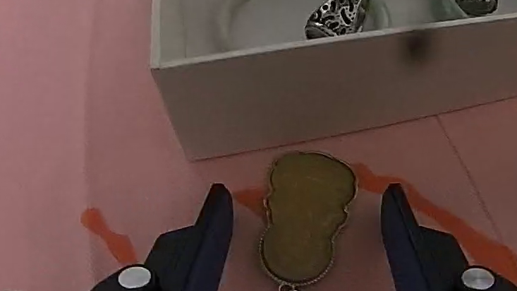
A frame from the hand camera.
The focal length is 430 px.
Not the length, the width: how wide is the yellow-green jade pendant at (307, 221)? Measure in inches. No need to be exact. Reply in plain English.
My estimate is 1 inch.
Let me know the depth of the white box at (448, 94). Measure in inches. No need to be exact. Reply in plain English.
Close to 5 inches.
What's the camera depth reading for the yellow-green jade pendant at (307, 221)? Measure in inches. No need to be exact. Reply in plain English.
Somewhere near 5 inches.
